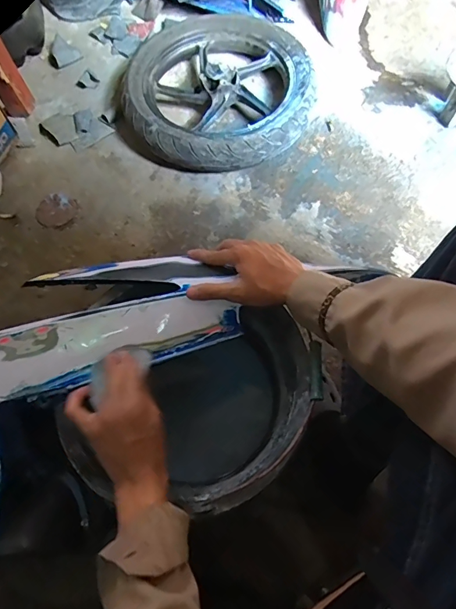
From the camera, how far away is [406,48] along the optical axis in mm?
1149

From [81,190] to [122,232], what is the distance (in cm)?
18.6

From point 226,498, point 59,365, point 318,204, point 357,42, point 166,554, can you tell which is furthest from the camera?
point 357,42

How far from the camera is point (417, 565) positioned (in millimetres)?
347

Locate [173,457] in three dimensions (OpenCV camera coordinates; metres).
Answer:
(-0.100, 0.278, 0.740)

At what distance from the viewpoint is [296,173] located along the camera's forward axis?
39.22 inches

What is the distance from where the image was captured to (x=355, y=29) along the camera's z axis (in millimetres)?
1175

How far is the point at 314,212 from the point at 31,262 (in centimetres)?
64.4

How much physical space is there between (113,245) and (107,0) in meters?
0.911

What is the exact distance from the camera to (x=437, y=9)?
1220 mm

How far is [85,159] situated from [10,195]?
0.677 ft

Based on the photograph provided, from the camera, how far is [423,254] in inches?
34.99

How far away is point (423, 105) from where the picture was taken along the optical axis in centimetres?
105.7

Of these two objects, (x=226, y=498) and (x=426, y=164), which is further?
(x=426, y=164)

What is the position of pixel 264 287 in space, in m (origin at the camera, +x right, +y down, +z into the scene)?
(0.044, -0.020, 0.496)

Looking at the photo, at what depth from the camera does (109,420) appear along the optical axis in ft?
1.403

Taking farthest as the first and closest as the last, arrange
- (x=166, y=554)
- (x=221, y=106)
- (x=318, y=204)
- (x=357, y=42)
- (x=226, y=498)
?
1. (x=357, y=42)
2. (x=221, y=106)
3. (x=318, y=204)
4. (x=226, y=498)
5. (x=166, y=554)

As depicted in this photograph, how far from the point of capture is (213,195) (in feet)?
3.191

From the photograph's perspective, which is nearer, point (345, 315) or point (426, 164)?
point (345, 315)

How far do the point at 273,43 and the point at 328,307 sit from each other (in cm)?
92.8

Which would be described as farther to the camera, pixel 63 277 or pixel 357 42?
pixel 357 42

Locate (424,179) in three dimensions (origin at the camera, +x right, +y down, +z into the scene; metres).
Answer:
(0.463, -0.294, 0.981)

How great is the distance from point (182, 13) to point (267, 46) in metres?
0.334
